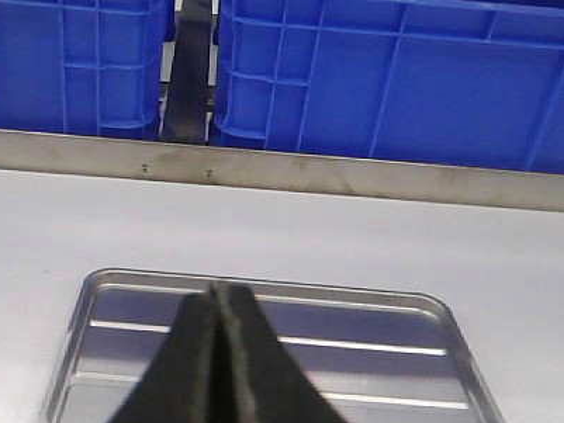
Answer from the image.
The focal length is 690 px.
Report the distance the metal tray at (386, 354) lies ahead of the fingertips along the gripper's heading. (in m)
0.249 meters.
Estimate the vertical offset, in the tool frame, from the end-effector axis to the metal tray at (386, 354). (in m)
It's 0.187 meters down in the gripper's frame.
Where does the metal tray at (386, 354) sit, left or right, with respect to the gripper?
My answer: right.
